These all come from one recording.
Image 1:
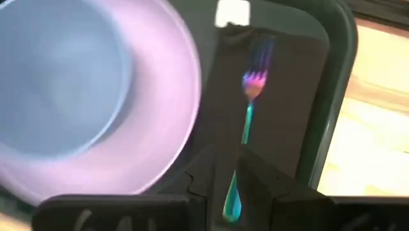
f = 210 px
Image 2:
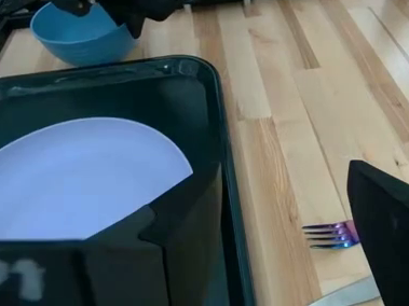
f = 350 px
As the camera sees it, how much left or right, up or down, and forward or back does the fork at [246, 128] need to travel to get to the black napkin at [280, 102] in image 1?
right 1.6 inches, up 1.2 inches, forward 0.0 inches
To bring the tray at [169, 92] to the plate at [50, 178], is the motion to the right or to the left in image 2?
left
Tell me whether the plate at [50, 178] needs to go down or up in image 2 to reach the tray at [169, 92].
up
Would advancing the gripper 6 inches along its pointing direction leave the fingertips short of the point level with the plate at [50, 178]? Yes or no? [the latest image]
yes
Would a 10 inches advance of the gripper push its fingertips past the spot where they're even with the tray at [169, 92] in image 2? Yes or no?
no
